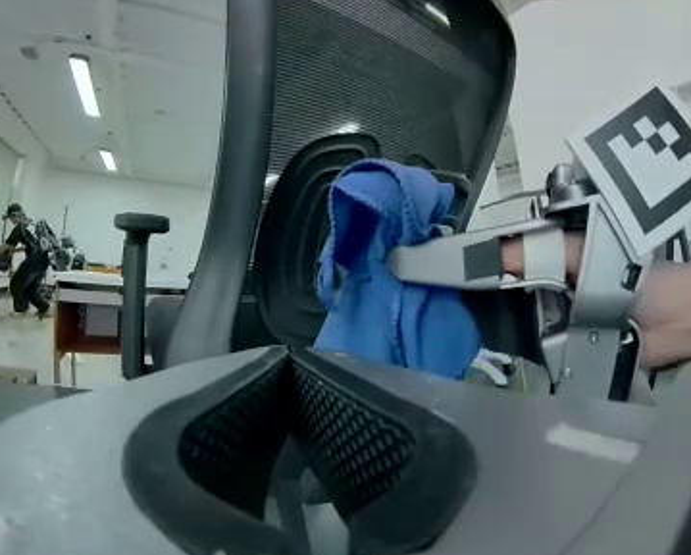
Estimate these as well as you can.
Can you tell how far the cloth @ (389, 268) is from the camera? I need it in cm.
20.3 centimeters
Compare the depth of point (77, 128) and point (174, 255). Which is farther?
point (174, 255)
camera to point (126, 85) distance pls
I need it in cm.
222.7 centimeters
